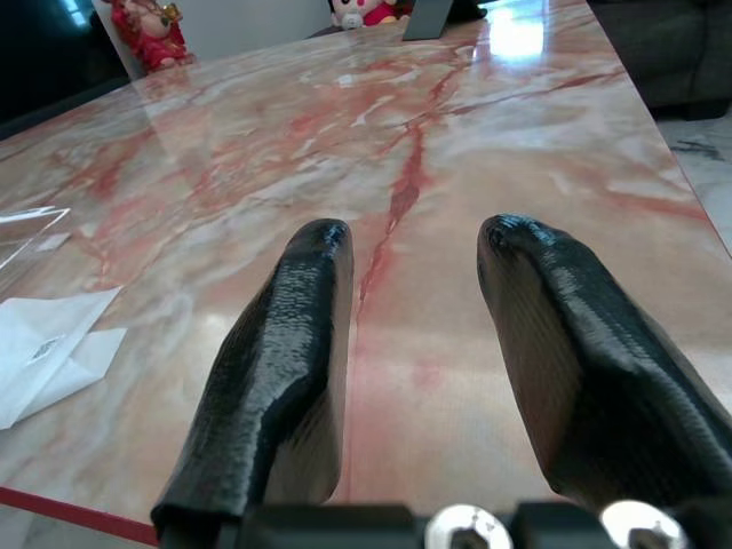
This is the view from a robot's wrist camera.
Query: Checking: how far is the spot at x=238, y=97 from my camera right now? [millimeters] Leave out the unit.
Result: 591
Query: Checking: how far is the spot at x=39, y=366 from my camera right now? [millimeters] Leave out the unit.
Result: 213
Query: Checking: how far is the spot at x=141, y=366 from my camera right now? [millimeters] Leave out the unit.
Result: 199
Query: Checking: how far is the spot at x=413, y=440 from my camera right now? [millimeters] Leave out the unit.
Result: 141
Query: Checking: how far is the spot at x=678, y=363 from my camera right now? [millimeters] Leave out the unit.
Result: 63
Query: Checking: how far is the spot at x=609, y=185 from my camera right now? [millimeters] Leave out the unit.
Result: 233
